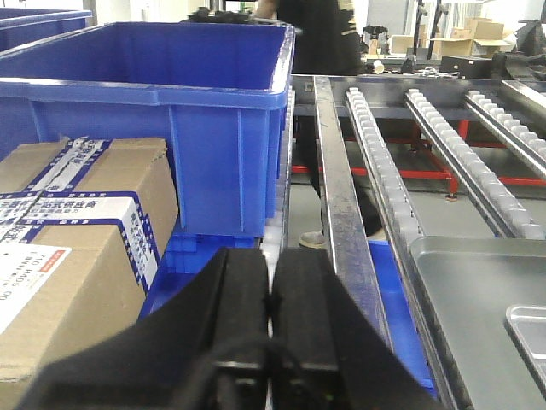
Could you check which is nearer to the camera, the large blue box at (171, 111) or the taped cardboard carton at (77, 231)?
taped cardboard carton
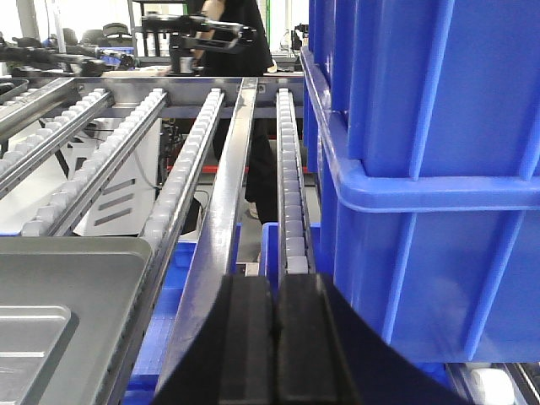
Could you check which is nearer to the camera, the steel roller rail at (291, 177) or the surface at (246, 92)?
steel roller rail at (291, 177)
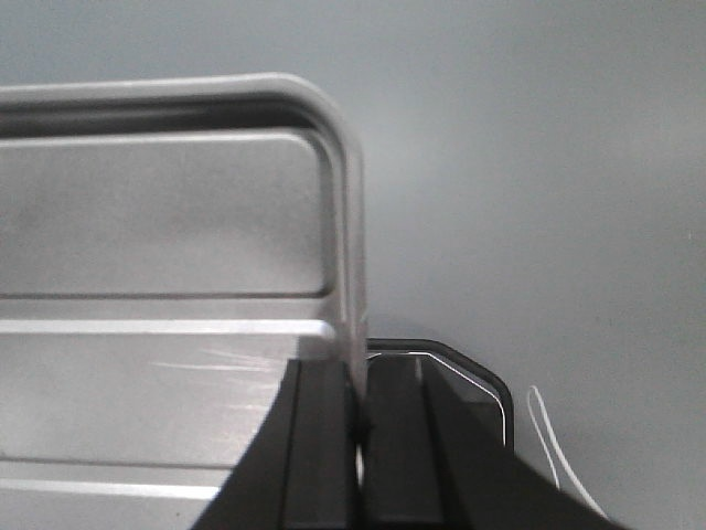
Could you check which is nearer to the camera, the surface at (142, 298) or the surface at (598, 289)?
surface at (142, 298)
